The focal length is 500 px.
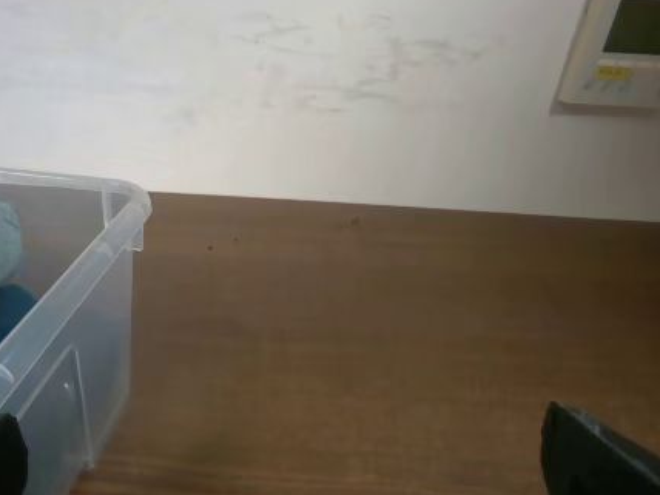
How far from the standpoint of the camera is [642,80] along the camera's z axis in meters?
0.591

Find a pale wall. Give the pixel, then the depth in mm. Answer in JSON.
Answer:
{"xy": [282, 90], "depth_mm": 562}

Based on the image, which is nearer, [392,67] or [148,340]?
[148,340]

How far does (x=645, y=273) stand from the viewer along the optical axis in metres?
0.566

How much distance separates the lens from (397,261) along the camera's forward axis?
52.2 centimetres

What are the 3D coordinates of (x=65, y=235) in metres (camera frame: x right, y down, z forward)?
(-0.167, -0.008, 0.297)

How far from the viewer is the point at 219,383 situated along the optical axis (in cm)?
33.5

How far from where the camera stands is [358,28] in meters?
0.540

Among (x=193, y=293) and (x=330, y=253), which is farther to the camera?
(x=330, y=253)

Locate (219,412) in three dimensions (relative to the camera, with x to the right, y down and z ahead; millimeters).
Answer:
(-71, 106, 313)

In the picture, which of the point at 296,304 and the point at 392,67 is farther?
the point at 392,67

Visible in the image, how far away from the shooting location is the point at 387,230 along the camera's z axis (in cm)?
58.2

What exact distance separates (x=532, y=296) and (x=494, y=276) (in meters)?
0.040

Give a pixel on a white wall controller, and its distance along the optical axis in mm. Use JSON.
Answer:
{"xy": [656, 45], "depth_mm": 572}

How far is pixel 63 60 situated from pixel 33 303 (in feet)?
1.220

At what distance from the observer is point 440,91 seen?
58.3 cm

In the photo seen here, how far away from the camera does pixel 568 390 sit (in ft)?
1.253

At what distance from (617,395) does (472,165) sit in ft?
1.056

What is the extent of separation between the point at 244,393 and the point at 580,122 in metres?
0.508
